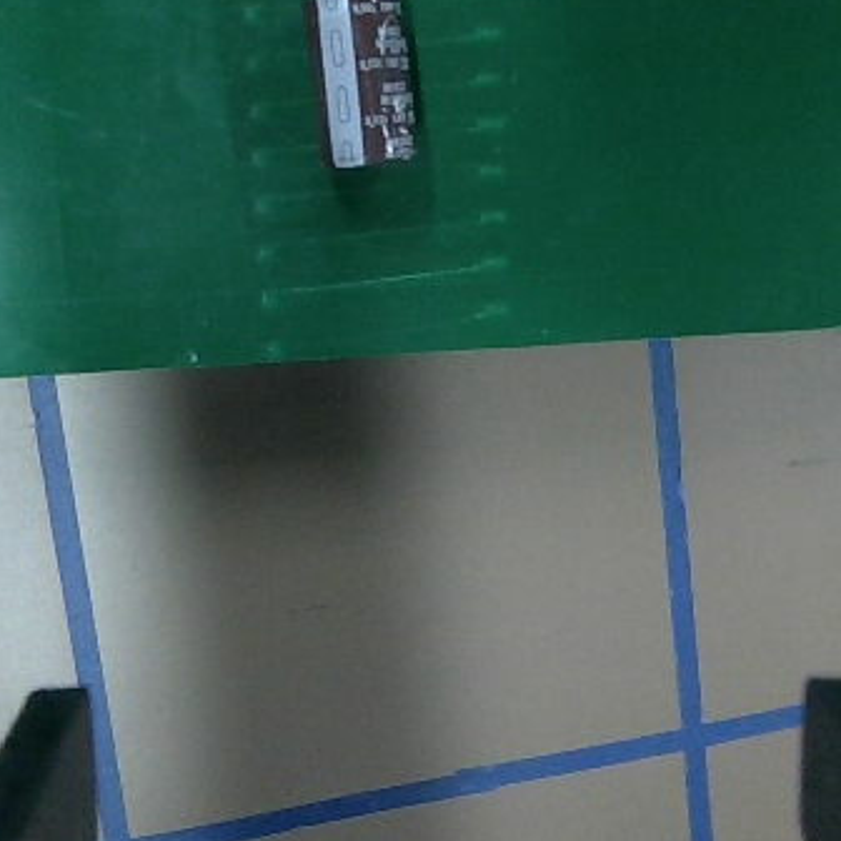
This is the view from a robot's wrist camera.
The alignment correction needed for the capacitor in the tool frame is 7 mm to the left and 102 mm up.
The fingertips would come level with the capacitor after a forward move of 209 mm.
